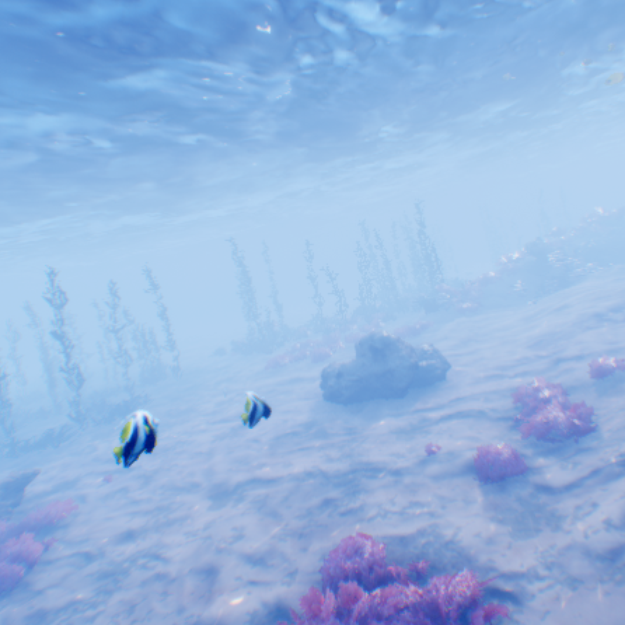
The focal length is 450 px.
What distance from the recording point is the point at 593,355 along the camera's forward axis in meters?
14.5

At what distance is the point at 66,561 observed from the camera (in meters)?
11.8

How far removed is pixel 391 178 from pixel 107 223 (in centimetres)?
2825

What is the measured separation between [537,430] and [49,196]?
28.4 metres

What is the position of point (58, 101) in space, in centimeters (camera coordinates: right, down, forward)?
(-851, -720, 1538)

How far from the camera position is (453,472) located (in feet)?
35.0

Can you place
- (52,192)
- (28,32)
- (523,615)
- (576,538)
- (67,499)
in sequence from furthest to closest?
(52,192) > (67,499) > (28,32) > (576,538) > (523,615)

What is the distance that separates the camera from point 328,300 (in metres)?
62.3

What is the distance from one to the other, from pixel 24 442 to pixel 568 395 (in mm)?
24945

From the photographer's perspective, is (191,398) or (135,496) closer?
(135,496)

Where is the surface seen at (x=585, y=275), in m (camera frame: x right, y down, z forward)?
(17.20, -2.36, 26.51)

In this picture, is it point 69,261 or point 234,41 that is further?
point 69,261

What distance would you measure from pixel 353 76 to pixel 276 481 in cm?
1529

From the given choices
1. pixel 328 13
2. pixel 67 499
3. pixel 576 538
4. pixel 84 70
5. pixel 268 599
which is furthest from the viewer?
pixel 67 499

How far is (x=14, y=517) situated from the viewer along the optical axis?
15300 millimetres

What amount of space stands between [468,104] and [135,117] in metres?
18.3

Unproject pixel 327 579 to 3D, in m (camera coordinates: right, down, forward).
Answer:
(0.30, 4.30, 7.90)

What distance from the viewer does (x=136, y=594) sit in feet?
31.9

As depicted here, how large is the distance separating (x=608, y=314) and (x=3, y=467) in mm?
25878

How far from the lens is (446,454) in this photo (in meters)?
11.6

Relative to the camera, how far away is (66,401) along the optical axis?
33.5m

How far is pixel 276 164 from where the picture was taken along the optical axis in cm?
3049

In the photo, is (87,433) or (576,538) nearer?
(576,538)
